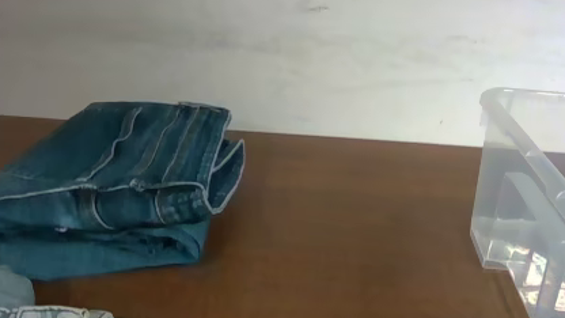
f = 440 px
How far is the white wall at (x=280, y=29) from me, looking through this camera in inches? Tell me briefly.
=> Looking through the camera, the white wall at (x=280, y=29) is about 22.7in away.
How far is the surface at (x=311, y=140) from me, looking through this camera in inches? Tell me briefly.
=> Looking through the camera, the surface at (x=311, y=140) is about 24.2in away.
How far is the surface at (x=457, y=86) from me, looking through this camera in inches? Tell me briefly.
=> Looking through the camera, the surface at (x=457, y=86) is about 22.7in away.
How far is the surface at (x=443, y=46) from me, looking through this camera in inches? Tell me briefly.
=> Looking through the camera, the surface at (x=443, y=46) is about 21.9in away.
How far is the surface at (x=333, y=0) from me, looking through this camera in inches? Tell me briefly.
=> Looking through the camera, the surface at (x=333, y=0) is about 21.7in away.
